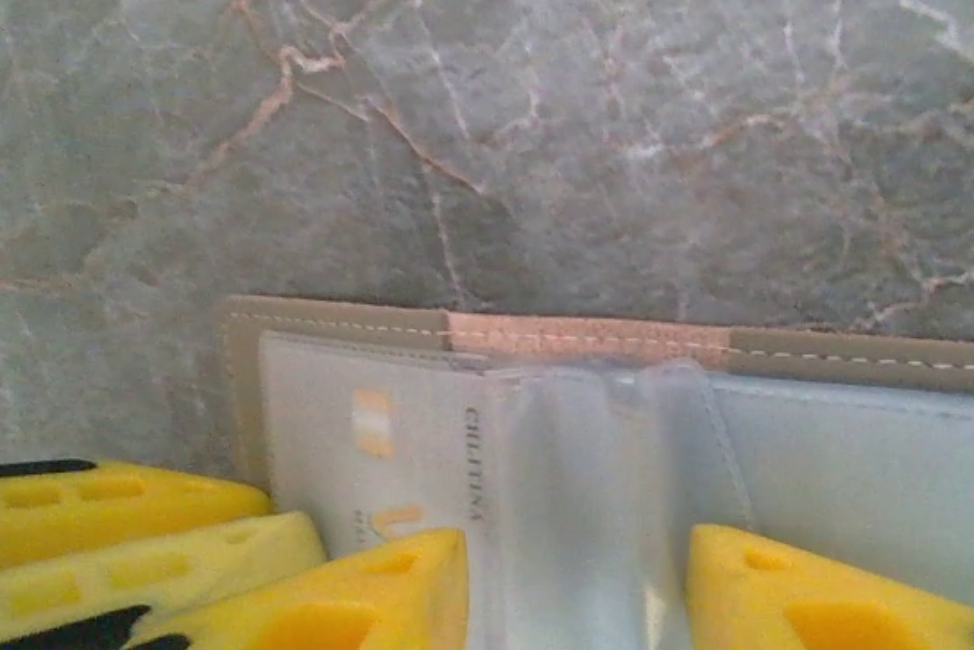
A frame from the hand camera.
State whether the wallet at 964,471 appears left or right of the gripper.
Looks like right.
